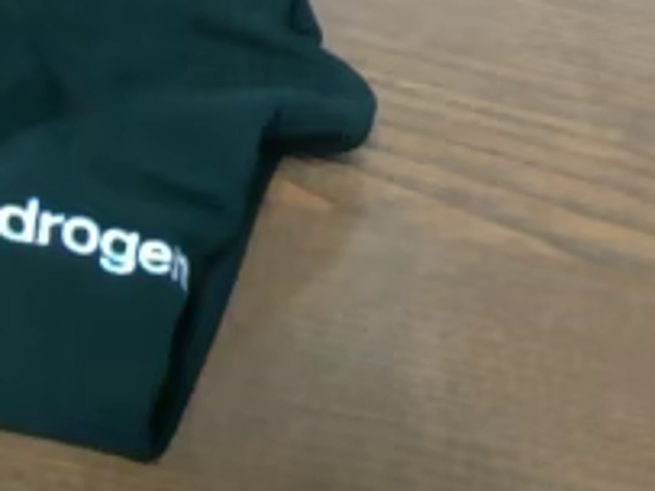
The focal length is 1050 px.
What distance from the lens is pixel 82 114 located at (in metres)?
0.289

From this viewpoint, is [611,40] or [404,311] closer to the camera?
[404,311]

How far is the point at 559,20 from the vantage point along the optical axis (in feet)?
1.325

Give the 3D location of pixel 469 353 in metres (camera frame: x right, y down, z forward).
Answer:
(0.040, 0.030, 0.285)

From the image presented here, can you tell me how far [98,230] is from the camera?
249 millimetres

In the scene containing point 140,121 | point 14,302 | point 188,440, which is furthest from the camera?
point 140,121

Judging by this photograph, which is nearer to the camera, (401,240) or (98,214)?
(98,214)

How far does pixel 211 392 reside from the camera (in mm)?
270

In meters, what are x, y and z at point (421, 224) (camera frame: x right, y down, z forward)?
(0.029, -0.006, 0.318)

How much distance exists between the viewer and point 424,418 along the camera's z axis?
270mm

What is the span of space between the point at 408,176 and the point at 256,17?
0.067 m

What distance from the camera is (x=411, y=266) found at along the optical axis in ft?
1.004

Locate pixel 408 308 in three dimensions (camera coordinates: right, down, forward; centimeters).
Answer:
(2.3, 1.8, 29.5)

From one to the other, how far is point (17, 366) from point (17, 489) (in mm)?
30

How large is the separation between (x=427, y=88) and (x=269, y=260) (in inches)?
3.92

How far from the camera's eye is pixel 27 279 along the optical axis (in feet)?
0.788

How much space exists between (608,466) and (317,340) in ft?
0.274

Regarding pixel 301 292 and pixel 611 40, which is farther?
pixel 611 40

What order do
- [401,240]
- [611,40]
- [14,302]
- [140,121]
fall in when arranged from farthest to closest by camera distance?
[611,40], [401,240], [140,121], [14,302]

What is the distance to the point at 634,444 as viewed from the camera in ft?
0.881

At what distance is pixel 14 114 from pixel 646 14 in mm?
252

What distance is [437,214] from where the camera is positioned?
0.322m

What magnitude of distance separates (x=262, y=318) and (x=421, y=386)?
0.152ft
